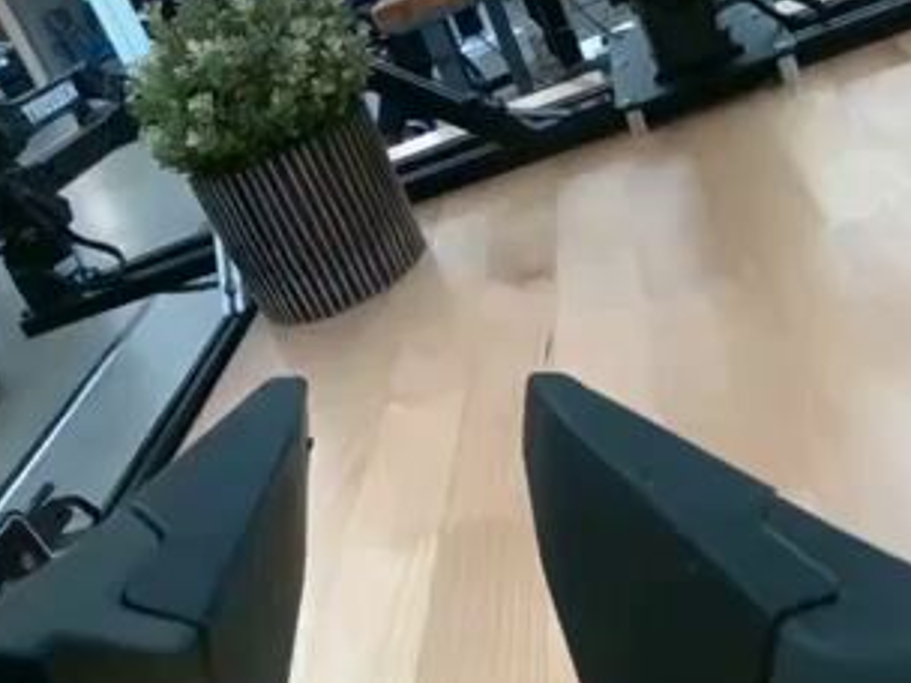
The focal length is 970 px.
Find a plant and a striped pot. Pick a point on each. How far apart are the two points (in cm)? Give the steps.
Plant: at (253, 76), depth ≈ 57.6 cm
Striped pot: at (313, 217), depth ≈ 60.4 cm
Offset in the image plane ≈ 8.9 cm
Depth offset = 60.4 − 57.6 = 2.8 cm
Distance = √(offset in the image plane² + depth offset²) = √(8.9² + 2.8²) = 9.3 cm
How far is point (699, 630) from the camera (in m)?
0.071
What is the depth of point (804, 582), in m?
0.062
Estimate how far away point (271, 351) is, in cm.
62.2
